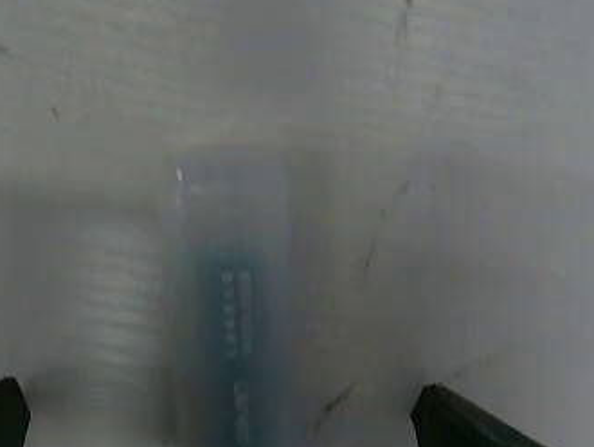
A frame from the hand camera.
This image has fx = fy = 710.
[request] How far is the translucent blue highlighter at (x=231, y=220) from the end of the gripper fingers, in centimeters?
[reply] approximately 3.8 cm
